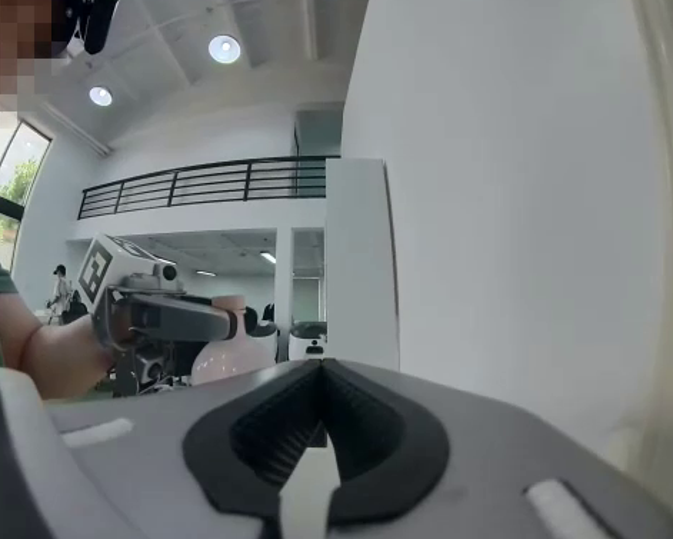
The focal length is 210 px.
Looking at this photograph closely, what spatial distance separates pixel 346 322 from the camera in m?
0.74

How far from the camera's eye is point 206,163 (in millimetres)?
3355

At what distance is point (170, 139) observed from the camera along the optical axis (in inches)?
133.12

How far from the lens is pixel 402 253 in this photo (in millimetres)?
721

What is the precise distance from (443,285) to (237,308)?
426mm

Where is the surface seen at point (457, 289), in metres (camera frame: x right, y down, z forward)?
(0.241, 0.042, 0.401)

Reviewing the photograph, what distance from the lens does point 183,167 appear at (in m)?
3.28

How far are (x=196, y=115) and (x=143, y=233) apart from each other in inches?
108.66

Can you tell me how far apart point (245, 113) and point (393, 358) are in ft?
15.81

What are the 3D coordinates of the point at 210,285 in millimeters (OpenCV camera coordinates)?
(-3728, 510, 5842)

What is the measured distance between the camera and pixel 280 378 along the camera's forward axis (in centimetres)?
9.3

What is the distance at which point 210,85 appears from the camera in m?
3.42

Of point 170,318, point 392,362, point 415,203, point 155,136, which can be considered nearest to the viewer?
point 170,318

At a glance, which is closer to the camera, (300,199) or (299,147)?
(300,199)

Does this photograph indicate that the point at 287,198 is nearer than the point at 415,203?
No

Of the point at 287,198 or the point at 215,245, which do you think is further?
the point at 215,245

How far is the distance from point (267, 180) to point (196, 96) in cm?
312.0

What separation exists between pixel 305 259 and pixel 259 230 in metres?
1.69

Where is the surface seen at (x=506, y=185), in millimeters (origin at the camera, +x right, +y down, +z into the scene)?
(245, -116, 252)

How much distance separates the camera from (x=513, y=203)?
0.24 meters

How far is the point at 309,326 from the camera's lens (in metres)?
2.13

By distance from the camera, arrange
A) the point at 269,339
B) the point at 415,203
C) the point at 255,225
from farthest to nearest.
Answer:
the point at 255,225
the point at 269,339
the point at 415,203

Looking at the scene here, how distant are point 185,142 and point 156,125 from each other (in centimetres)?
124.1
